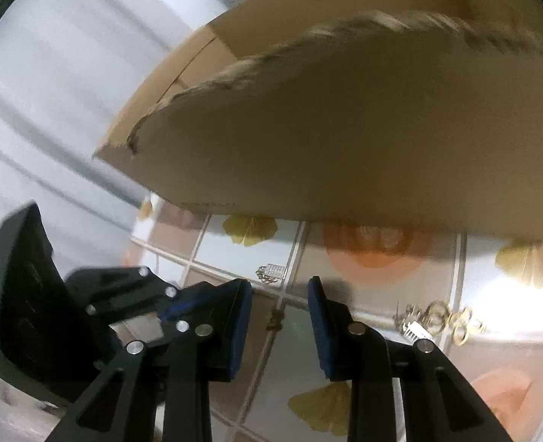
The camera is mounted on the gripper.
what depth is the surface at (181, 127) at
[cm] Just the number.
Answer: 8.1
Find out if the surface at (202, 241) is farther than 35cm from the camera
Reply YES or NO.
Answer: NO
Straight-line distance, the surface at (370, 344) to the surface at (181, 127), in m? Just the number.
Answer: 0.105
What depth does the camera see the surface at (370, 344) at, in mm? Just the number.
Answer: 66
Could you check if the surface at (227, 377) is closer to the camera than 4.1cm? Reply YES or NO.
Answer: NO
